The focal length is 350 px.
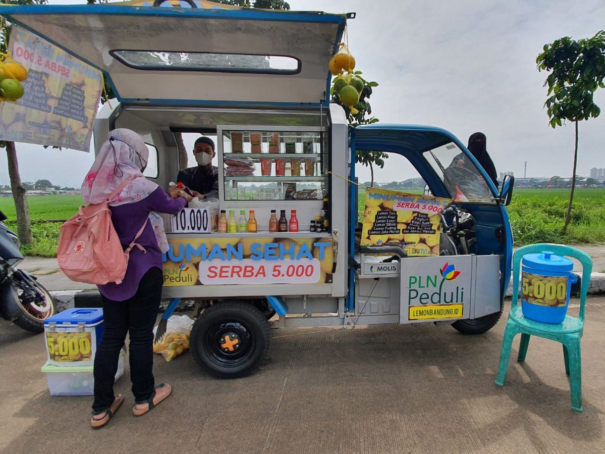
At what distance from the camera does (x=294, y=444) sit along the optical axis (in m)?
2.23

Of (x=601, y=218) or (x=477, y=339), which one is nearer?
(x=477, y=339)

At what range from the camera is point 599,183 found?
46.0 metres

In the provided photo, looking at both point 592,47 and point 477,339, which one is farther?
point 592,47

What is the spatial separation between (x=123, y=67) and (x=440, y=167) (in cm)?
319

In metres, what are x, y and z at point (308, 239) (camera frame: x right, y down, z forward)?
(0.05, 0.11, 2.97)

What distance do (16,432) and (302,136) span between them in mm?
3022

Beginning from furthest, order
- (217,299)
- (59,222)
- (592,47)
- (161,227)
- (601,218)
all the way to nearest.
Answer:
(59,222), (601,218), (592,47), (217,299), (161,227)

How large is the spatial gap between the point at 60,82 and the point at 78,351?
85.2 inches

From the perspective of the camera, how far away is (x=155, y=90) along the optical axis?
3340 mm

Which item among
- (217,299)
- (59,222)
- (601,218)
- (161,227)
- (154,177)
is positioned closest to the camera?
(161,227)

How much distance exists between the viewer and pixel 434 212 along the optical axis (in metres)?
3.10

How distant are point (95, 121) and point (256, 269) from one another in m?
1.81

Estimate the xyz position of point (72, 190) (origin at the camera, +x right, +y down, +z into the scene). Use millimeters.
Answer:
(-2321, -374, 3775)

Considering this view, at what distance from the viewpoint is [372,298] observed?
3.15 metres

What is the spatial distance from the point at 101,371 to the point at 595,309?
5.46 m

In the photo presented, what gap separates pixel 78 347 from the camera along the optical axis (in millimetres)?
2925

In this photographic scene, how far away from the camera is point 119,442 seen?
2.36 meters

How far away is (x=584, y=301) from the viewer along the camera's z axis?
2656mm

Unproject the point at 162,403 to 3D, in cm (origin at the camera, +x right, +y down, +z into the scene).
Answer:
(-105, 133, 276)

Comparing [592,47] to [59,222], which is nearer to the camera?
[592,47]

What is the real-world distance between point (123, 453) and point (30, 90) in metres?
2.67

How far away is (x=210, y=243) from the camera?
2964 mm
